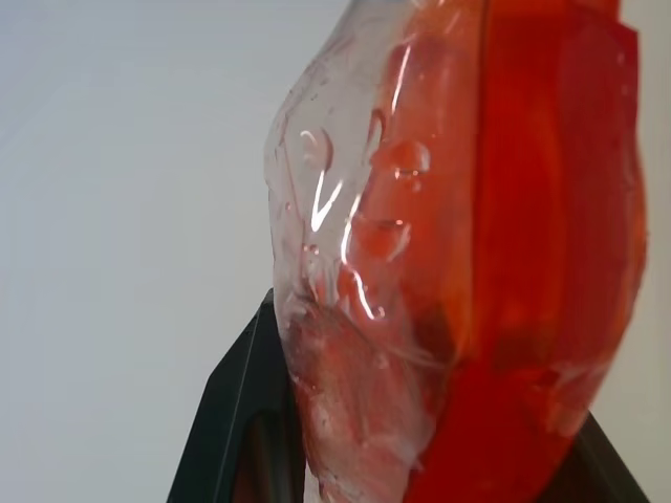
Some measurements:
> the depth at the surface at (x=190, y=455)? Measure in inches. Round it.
~2 in.
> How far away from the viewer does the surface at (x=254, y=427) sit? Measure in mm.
~64 mm.
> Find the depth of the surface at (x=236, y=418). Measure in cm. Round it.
~6 cm.
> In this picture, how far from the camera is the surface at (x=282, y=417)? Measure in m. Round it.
~0.07 m.
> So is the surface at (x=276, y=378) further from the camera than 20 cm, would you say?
No.
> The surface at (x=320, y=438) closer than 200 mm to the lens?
Yes.
